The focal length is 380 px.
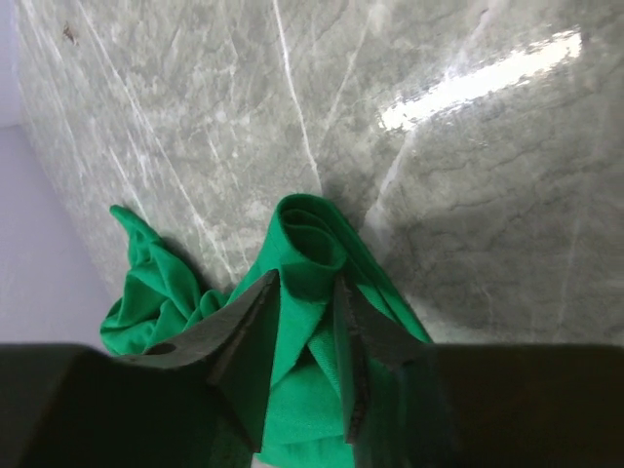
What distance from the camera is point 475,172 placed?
0.102 metres

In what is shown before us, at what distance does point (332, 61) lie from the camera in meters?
0.121

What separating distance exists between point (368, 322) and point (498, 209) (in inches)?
1.83

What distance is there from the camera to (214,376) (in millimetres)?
63

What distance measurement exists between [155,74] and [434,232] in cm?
18.1

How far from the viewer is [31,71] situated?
0.429 m

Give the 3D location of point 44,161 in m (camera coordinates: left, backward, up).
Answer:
(0.461, -0.633, 0.119)

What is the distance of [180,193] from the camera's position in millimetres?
256

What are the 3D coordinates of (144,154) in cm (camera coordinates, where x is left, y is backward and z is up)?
(12.7, -27.6, 5.6)

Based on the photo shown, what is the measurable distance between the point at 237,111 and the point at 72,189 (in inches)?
19.53

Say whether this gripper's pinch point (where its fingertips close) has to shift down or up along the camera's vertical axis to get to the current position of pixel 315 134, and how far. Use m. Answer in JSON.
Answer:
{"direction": "up", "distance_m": 0.055}

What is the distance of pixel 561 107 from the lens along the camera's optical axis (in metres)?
0.082

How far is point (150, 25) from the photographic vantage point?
19.5 centimetres

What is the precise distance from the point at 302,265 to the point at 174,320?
0.182 m

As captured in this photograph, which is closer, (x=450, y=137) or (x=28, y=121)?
(x=450, y=137)

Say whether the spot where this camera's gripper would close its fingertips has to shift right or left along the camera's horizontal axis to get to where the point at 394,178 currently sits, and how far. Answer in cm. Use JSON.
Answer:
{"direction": "right", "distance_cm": 2.9}

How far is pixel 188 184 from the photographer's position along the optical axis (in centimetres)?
24.2

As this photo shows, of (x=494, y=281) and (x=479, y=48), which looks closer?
(x=479, y=48)

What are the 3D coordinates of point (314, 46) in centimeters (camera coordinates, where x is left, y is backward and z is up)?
(0.2, -12.4, 6.0)

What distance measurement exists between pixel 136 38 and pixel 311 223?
16.0 cm

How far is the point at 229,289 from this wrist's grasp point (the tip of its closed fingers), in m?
0.129

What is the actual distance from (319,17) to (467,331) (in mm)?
111

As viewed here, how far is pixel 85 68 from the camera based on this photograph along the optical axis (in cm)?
29.4

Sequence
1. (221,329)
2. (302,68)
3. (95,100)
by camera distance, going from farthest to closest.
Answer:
1. (95,100)
2. (302,68)
3. (221,329)

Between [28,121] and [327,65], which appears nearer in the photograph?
[327,65]

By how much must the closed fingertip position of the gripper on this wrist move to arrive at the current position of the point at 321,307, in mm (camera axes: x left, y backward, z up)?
(-6, 8, -9)

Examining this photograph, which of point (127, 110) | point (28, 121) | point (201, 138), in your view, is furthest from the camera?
point (28, 121)
